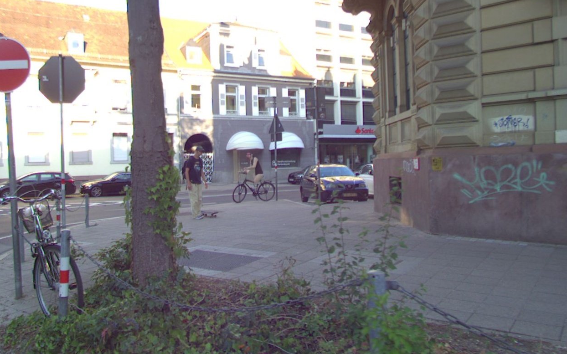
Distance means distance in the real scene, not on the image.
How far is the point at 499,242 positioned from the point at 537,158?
1.20m

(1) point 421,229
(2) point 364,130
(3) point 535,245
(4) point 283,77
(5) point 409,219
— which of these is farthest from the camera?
(2) point 364,130

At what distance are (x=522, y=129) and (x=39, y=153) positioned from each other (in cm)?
2753

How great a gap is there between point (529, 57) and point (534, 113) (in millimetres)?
754

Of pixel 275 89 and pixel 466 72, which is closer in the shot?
pixel 466 72

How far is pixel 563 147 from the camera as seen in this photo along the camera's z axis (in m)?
6.46

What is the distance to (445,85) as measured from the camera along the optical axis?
23.6ft

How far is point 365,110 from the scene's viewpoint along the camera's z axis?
48760 mm

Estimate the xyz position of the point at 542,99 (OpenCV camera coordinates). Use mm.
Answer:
(3454, -1029, 6698)

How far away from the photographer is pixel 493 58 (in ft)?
22.9

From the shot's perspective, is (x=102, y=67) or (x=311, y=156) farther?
(x=311, y=156)

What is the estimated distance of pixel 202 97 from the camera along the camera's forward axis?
33660 mm

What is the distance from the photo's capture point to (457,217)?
7.21 metres

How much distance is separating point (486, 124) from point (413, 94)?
7.01ft

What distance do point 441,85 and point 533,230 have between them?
231 centimetres

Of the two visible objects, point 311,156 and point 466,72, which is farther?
point 311,156

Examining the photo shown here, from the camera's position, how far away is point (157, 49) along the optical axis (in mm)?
3824

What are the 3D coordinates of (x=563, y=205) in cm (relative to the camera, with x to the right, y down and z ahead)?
(359, 35, 653)

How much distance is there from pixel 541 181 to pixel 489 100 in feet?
4.22

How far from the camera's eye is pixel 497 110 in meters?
7.00

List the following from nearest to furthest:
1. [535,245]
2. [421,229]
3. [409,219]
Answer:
[535,245], [421,229], [409,219]

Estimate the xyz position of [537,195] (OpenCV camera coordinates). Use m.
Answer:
(3.34, 0.23, 6.66)

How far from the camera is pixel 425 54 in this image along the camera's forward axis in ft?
24.3
